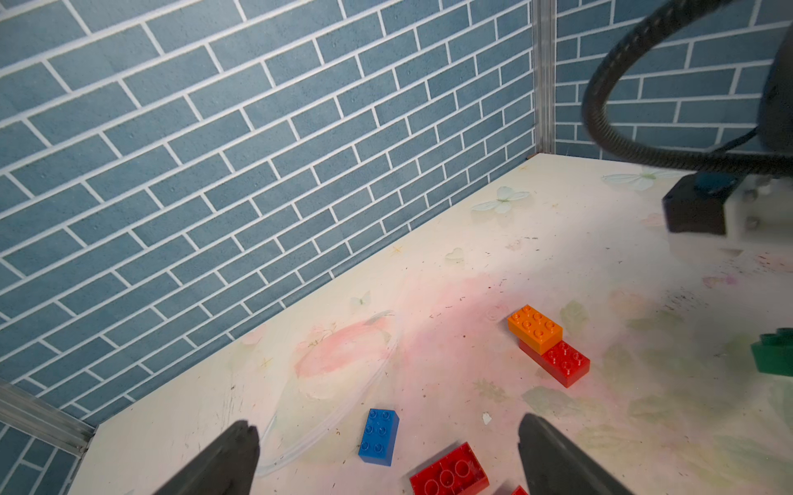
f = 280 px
To reach the blue brick seen at (x=378, y=435) in this image, which way should the orange brick seen at (x=534, y=328) go vertically?
A: down
B: up
A

Which way across the photo must the orange brick seen at (x=534, y=328) be dragged so that it reaches the blue brick seen at (x=378, y=435)? Pick right or left.
A: left
B: right
A

Would a finger opening of 1.9 cm be too small for the blue brick seen at (x=378, y=435)?
A: Yes
B: No
A

Imagine someone sliding the red base brick seen at (x=563, y=364) over to the blue brick seen at (x=378, y=435). Right or left, in the image?
A: right
B: left
B

